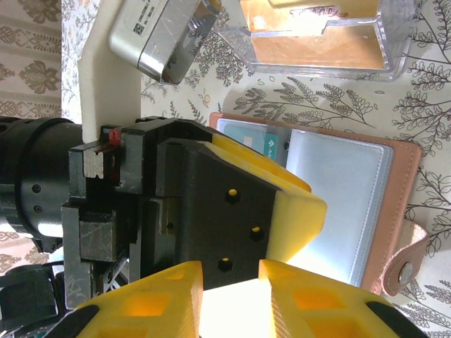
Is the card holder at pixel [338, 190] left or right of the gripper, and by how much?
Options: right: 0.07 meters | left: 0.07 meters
right: 0.07 meters
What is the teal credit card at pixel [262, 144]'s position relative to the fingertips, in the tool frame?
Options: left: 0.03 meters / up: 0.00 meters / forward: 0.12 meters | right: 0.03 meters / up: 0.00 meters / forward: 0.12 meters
right: 0.03 meters / up: 0.00 meters / forward: 0.12 meters
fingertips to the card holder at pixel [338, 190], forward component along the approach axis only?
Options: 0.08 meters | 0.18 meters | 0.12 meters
0.08 meters
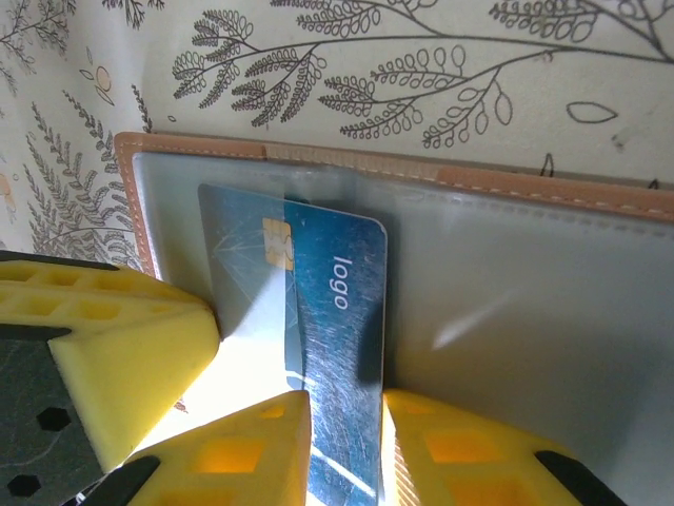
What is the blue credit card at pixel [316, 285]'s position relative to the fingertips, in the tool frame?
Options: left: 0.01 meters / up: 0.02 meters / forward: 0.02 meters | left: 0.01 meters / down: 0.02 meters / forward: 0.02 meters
left: 0.01 meters / up: 0.02 meters / forward: 0.02 meters
